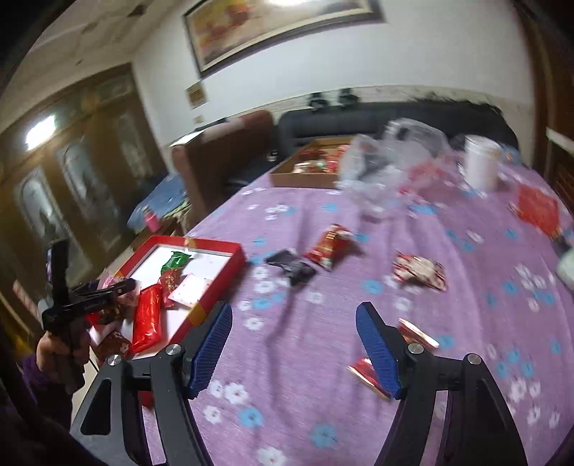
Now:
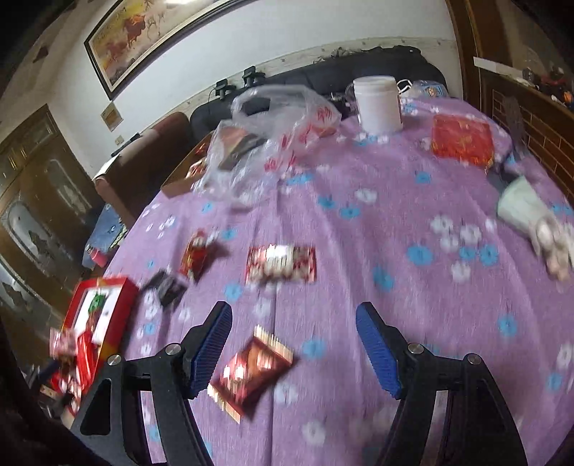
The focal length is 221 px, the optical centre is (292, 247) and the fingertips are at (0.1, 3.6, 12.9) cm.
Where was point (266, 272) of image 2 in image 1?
[413, 276]
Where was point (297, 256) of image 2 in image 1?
[436, 269]
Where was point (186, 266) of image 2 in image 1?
[321, 254]
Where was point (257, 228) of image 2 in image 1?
[390, 239]
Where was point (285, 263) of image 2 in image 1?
[428, 272]
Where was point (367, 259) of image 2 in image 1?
[480, 284]
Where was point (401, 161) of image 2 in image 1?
[497, 217]
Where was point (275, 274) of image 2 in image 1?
[420, 279]
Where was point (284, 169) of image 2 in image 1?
[411, 195]
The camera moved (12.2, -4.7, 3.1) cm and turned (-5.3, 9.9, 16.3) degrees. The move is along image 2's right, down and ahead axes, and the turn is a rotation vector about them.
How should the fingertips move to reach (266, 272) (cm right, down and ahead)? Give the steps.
In image 1: (413, 276)
Lens distortion: too large to triangulate
Depth by eye: about 21.2 cm
Right of the camera = (x - centre x) * depth / focal length = (266 - 292) * 21.2 / 221 = -2.5 cm
Down from the camera = (y - centre y) * depth / focal length = (272 - 247) * 21.2 / 221 = 2.4 cm
Offset = (right, down, depth) - fingertips = (-2.5, 2.4, 21.2) - (0.1, 3.6, 12.9) = (-2.6, -1.2, 8.3) cm
Is that point where the fingertips would close? no
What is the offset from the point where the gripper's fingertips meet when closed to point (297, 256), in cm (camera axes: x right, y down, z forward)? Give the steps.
In image 1: (436, 269)
Lens distortion: too large to triangulate
Depth by eye: about 21.6 cm
Right of the camera = (x - centre x) * depth / focal length = (297 - 292) * 21.6 / 221 = 0.5 cm
Down from the camera = (y - centre y) * depth / focal length = (256 - 247) * 21.6 / 221 = 0.9 cm
Offset = (right, down, depth) - fingertips = (0.5, 0.9, 21.6) - (0.1, 3.6, 12.9) = (0.4, -2.7, 8.7) cm
Is that point where the fingertips would close? no
